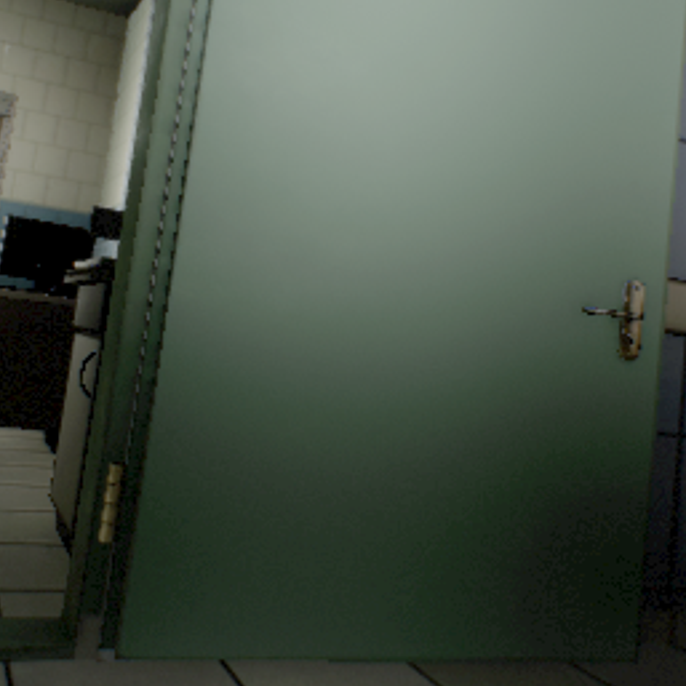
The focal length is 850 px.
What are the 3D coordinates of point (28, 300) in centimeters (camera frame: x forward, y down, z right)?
(459, -25, -171)

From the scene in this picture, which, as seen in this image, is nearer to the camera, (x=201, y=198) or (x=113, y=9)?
(x=201, y=198)

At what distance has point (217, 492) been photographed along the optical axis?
6.84 feet

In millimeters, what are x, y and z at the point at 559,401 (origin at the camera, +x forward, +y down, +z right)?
(2410, 147, 594)

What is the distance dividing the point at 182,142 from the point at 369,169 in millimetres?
484

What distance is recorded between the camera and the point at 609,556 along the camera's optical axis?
8.15 ft

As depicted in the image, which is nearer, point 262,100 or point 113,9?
point 262,100

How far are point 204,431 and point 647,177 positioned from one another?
1.47 m

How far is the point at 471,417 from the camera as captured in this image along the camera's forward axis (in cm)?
232

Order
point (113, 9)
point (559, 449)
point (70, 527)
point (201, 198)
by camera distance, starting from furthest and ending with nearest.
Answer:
point (113, 9) > point (70, 527) > point (559, 449) > point (201, 198)

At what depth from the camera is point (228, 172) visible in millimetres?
2053

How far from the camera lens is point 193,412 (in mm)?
2053

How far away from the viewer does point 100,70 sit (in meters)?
6.79

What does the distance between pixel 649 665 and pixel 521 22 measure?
6.16 ft

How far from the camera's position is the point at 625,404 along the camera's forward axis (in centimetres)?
249

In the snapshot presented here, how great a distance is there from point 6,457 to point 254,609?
2876mm

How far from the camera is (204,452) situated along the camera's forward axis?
207 centimetres

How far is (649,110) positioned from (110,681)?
2.08m

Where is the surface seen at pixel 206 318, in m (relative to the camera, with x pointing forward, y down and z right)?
(2.05, -0.07, -0.33)

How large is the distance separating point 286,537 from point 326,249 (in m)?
0.71

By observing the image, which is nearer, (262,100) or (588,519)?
(262,100)

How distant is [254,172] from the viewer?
2078 millimetres

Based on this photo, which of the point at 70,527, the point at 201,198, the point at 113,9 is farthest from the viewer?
the point at 113,9
